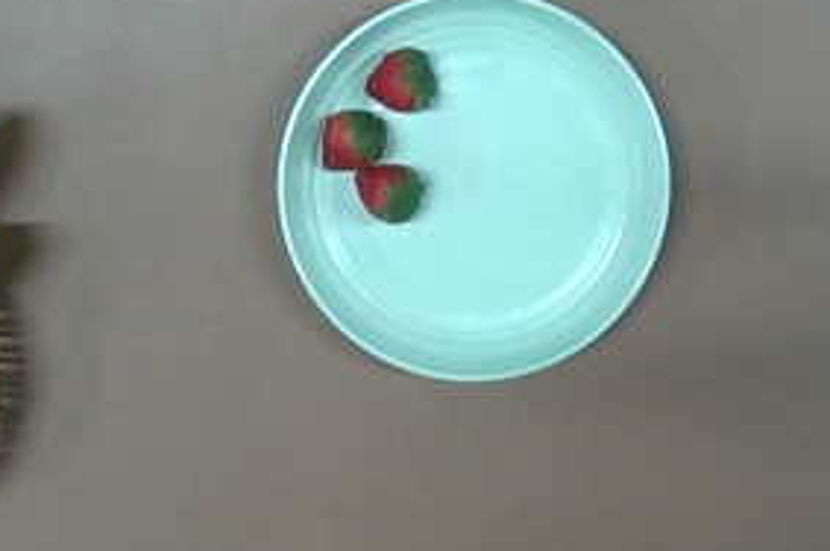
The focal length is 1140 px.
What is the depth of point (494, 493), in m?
0.638
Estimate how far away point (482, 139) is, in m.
0.591
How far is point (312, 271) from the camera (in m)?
0.589
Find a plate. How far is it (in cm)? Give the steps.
Pixel: (526, 235)
Endpoints: (277, 186), (670, 186)
Span in pixels = 670 - 277 = 393 px
Actual span ≈ 20.0 cm
Depth = focal length × actual span / span in pixels = 1140 × 20.0 / 393 = 58.0 cm
